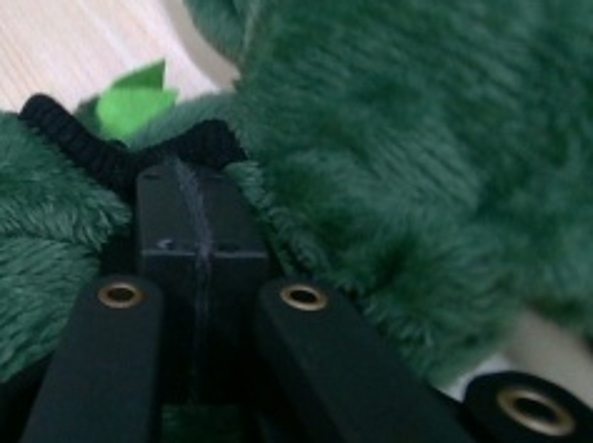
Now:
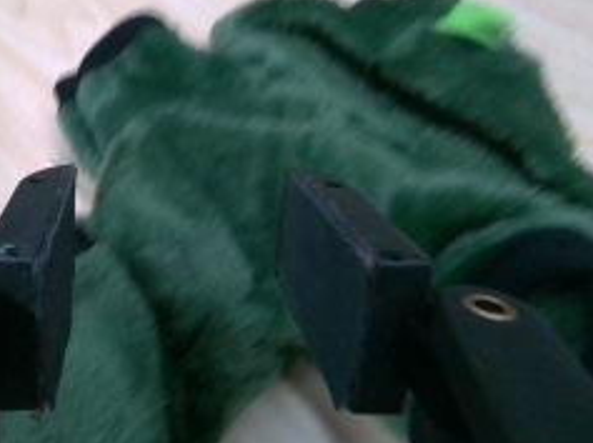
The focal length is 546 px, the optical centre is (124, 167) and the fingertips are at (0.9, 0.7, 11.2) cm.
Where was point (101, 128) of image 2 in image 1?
out of view
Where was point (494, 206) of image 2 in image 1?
out of view
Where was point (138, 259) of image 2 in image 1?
[288, 165]
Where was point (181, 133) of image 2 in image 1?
out of view
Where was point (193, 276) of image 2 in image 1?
[380, 184]
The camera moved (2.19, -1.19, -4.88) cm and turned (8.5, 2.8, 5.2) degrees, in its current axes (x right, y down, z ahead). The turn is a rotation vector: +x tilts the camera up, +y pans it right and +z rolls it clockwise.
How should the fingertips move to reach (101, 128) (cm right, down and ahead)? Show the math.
Match in image 1: out of view, so can't triangulate
Depth by eye ≈ 18.4 cm
Right of the camera = (x − centre x) × depth ÷ focal length = (101 − 124) × 18.4 ÷ 546 = -0.8 cm
Down from the camera = (y − centre y) × depth ÷ focal length = (128 − 167) × 18.4 ÷ 546 = -1.3 cm
From the fingertips = (right, down, depth) − fingertips = (-0.8, -1.3, 18.4) − (0.9, 0.7, 11.2) = (-1.7, -2.0, 7.2) cm
Between the fingers? no
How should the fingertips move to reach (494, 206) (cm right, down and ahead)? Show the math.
Match in image 1: out of view, so can't triangulate
Depth by eye ≈ 11.6 cm
Right of the camera = (x − centre x) × depth ÷ focal length = (494 − 124) × 11.6 ÷ 546 = 7.9 cm
Down from the camera = (y − centre y) × depth ÷ focal length = (206 − 167) × 11.6 ÷ 546 = 0.8 cm
From the fingertips = (right, down, depth) − fingertips = (7.9, 0.8, 11.6) − (0.9, 0.7, 11.2) = (7.0, 0.1, 0.4) cm
Between the fingers? no
